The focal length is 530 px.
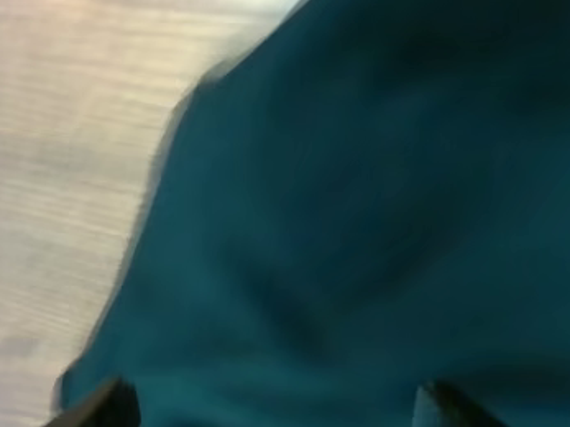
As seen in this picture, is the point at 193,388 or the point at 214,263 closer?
the point at 214,263

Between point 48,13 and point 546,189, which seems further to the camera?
point 48,13

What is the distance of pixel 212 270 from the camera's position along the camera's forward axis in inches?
7.45

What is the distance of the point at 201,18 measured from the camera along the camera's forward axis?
16.0 centimetres

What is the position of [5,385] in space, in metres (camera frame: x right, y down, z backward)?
(-0.134, 0.082, -0.251)

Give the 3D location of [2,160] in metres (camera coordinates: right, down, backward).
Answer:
(-0.110, -0.021, -0.205)

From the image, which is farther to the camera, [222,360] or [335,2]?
[222,360]

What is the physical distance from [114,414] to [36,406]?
7.71 inches

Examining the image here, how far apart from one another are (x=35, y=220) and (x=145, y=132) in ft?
0.22

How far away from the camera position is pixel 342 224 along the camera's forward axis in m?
0.17

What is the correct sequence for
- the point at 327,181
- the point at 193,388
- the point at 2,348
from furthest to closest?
1. the point at 2,348
2. the point at 193,388
3. the point at 327,181

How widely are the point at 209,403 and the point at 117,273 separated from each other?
0.207 feet

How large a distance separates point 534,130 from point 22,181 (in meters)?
0.18

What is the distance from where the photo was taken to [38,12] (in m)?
0.18

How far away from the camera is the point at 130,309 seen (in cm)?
20.8

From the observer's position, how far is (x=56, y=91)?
0.18 meters

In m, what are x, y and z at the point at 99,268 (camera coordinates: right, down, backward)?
(-0.073, 0.021, -0.206)

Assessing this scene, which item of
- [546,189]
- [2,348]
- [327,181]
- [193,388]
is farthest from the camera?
[2,348]

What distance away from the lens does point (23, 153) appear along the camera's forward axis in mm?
200

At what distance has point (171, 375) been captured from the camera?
213 mm

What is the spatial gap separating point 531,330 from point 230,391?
0.11 metres

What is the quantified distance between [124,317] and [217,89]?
101 millimetres

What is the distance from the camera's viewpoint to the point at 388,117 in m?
0.15
